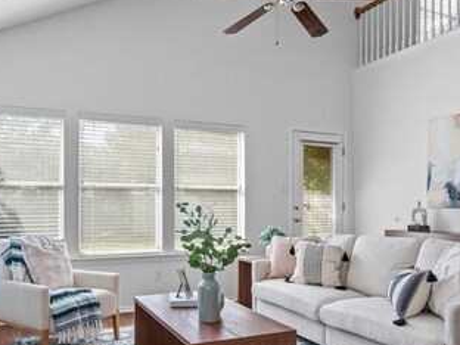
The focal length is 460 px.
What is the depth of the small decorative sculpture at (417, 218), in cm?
542.2
